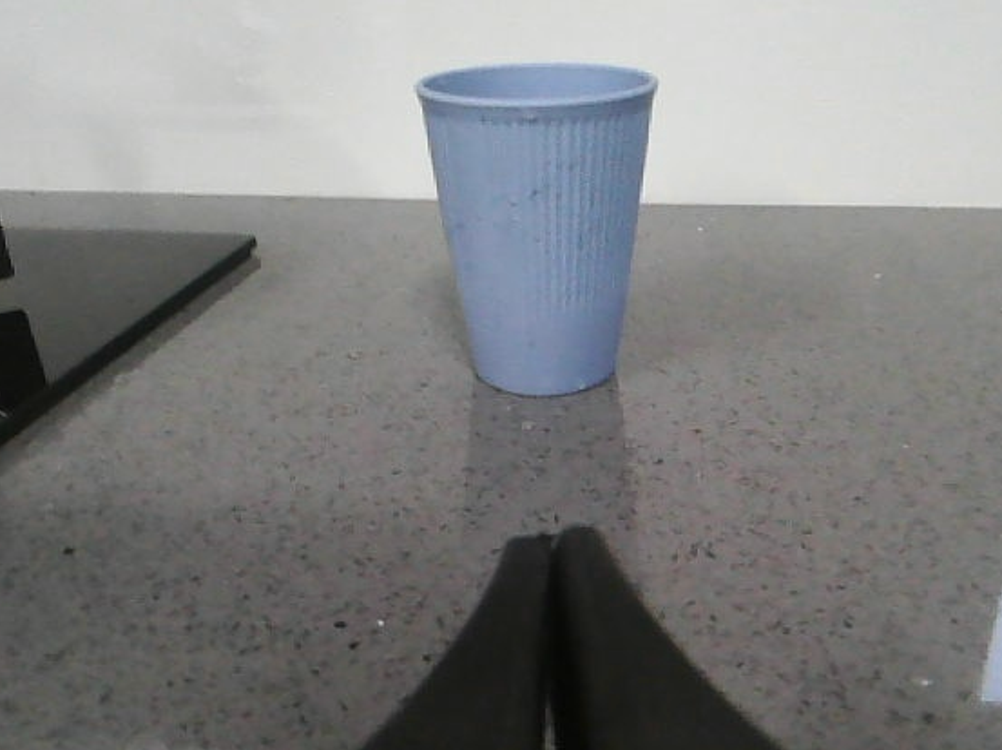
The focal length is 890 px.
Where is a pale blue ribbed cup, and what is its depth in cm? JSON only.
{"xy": [537, 144], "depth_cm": 27.9}
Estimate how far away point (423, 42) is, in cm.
52.4
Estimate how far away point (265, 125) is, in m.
0.553
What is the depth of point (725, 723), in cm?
6.9
